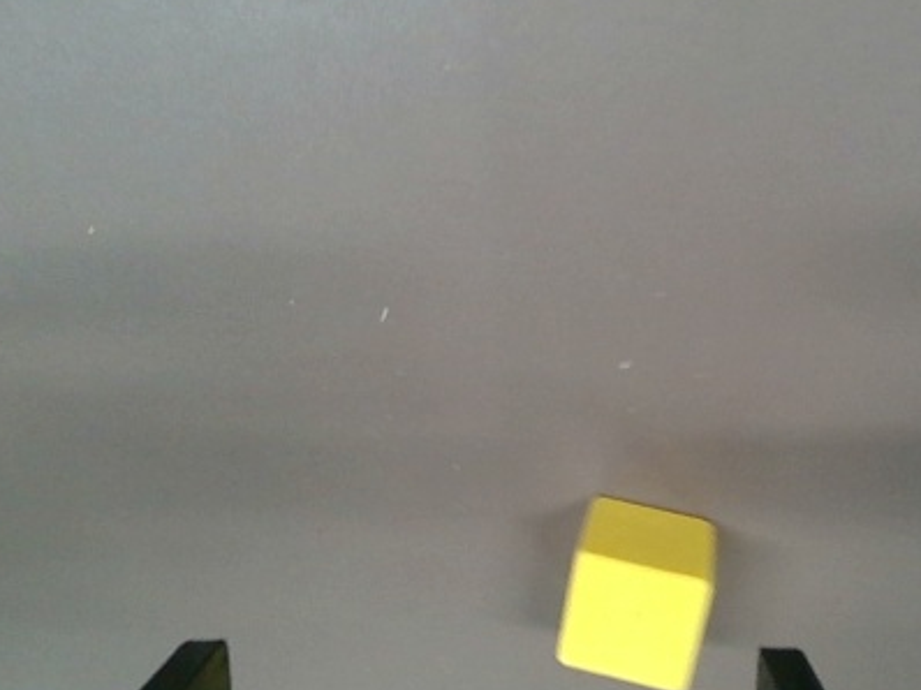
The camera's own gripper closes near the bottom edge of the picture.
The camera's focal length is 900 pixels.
Q1. Would a 200 mm advance of the TCP along its approach vector fall short of the block?
(1) Yes
(2) No
A1. (2)

Q2. What side-to-side motion aligns the claw with the block?
(1) left by 39 mm
(2) right by 39 mm
A2. (2)

